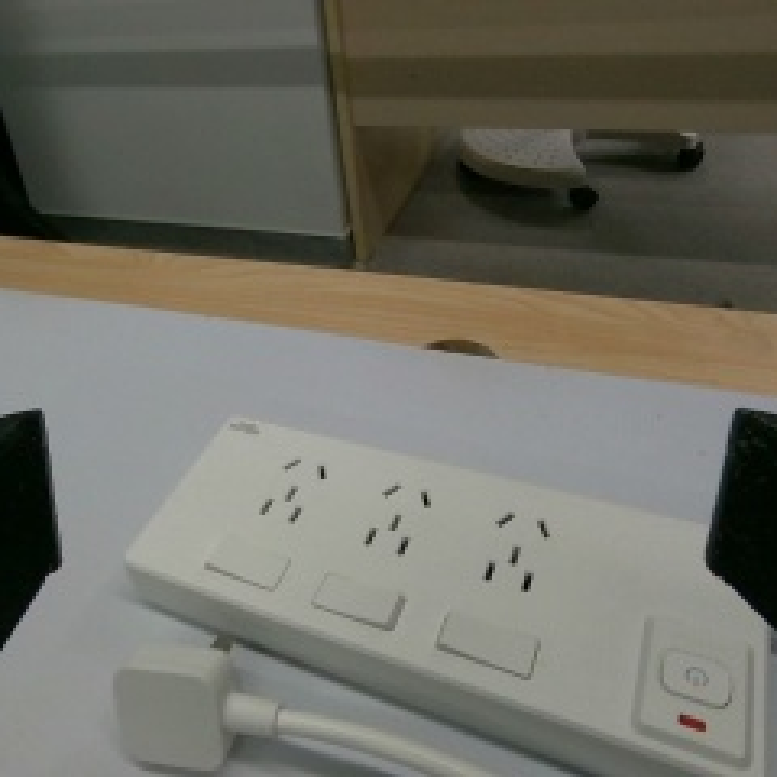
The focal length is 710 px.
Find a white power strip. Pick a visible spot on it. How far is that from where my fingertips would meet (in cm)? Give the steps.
Where the fingertips would meet: at (371, 429), depth ≈ 11.2 cm
White power strip: at (519, 607), depth ≈ 22.8 cm
Ahead = object depth − fingertip depth = 22.8 − 11.2 = 11.6 cm
Right of the fingertips ≈ 5.7 cm
Down from the fingertips ≈ 6.5 cm
Distance = √(ahead² + right² + down²) = √(11.6² + 5.7² + 6.5²) = 14.5 cm
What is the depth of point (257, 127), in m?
1.484
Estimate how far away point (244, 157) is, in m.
1.540
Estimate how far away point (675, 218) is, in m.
1.629
